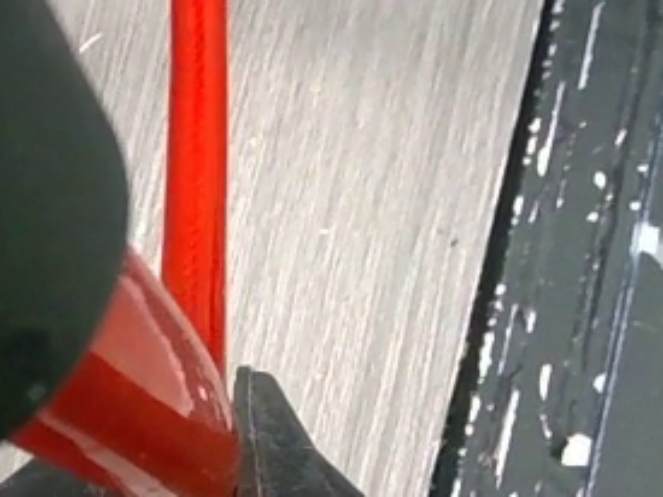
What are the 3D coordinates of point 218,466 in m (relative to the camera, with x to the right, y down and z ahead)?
(-0.012, 0.024, 0.101)

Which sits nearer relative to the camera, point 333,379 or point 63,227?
point 63,227

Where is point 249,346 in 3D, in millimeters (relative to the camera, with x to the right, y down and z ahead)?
(-31, 37, 355)

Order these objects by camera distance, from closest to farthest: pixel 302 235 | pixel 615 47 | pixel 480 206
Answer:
pixel 302 235, pixel 480 206, pixel 615 47

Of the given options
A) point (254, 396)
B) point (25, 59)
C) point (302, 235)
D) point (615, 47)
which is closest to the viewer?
point (25, 59)

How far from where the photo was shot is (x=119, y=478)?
89mm

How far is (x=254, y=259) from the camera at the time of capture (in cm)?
35.8

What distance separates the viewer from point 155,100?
0.345 metres

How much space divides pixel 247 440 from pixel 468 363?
29.9cm

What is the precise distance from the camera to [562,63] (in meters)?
0.418

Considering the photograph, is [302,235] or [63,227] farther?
[302,235]

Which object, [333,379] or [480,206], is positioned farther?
[480,206]

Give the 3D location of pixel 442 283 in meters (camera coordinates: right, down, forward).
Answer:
(0.043, 0.014, 0.390)

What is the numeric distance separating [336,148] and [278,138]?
24 mm

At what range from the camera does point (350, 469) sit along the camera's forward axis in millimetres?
370

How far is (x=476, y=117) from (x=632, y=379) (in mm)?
131

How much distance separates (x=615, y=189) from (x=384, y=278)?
0.379ft

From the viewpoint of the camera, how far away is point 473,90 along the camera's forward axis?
400 mm

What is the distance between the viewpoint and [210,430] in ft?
0.326

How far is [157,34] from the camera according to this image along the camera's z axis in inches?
13.64

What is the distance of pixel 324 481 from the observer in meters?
0.097

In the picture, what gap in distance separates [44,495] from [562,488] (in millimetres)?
350

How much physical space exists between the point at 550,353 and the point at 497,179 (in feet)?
0.248
